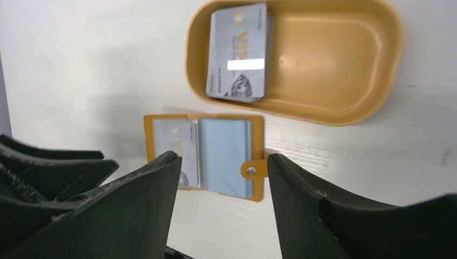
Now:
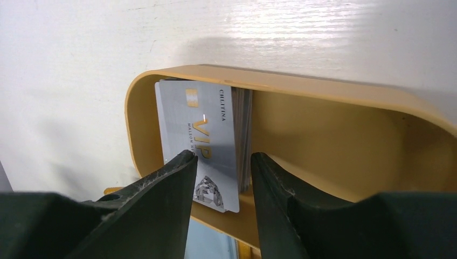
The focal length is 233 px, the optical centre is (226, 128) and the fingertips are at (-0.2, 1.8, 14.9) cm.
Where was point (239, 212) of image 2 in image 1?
[263, 97]
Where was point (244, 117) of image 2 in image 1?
[269, 29]
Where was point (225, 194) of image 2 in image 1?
[254, 83]
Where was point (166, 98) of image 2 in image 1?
[219, 22]
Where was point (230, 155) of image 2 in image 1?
[260, 53]
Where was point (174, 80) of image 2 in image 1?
[227, 8]
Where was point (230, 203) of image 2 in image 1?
[257, 90]
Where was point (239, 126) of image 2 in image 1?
[267, 34]
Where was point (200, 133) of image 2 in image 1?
[241, 41]
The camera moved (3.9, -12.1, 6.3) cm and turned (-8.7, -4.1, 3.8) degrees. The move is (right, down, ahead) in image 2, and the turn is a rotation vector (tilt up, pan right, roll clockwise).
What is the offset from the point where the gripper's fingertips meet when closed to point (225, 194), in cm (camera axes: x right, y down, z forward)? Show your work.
In image 1: (254, 83)
Lens distortion: small
Without the rotation = (254, 83) rotated by (8.7, 4.1, -3.8) degrees = (268, 42)
Parallax in y = 42 - 194 = -152 px
Pixels from centre = 42 - 128 = -86 px
Depth = (focal length * move down - pixels from centre * move ahead) / parallax = (233 * (-12.1) - (-86) * 6.3) / (-152) = (-2819.3 - (-541.8)) / (-152) = -2277.5 / (-152) = 15.0 cm
Right of the camera = (x - centre x) * depth / focal length = (225 - 226) * 15.0 / 233 = -0.1 cm
Down from the camera = (y - centre y) * depth / focal length = (194 - 128) * 15.0 / 233 = 4.2 cm
Offset = (right, down, depth) - fingertips = (-0.1, 4.2, 15.0) - (-0.2, 1.8, 14.9) = (0.1, 2.4, 0.1) cm
Would the fingertips close on that exact spot? maybe
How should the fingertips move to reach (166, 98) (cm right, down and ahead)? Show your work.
In image 1: (219, 22)
Lens distortion: small
Without the rotation = (219, 22) rotated by (8.7, 4.1, -3.8) degrees = (227, -24)
Parallax in y = -24 - 98 = -122 px
Pixels from centre = -24 - 128 = -152 px
Depth = (focal length * move down - pixels from centre * move ahead) / parallax = (233 * (-12.1) - (-152) * 6.3) / (-122) = (-2819.3 - (-957.6)) / (-122) = -1861.7 / (-122) = 15.3 cm
Right of the camera = (x - centre x) * depth / focal length = (166 - 226) * 15.3 / 233 = -3.9 cm
Down from the camera = (y - centre y) * depth / focal length = (98 - 128) * 15.3 / 233 = -2.0 cm
Offset = (right, down, depth) - fingertips = (-3.9, -2.0, 15.3) - (-0.2, 1.8, 14.9) = (-3.7, -3.8, 0.4) cm
Would the fingertips close on that exact spot? no
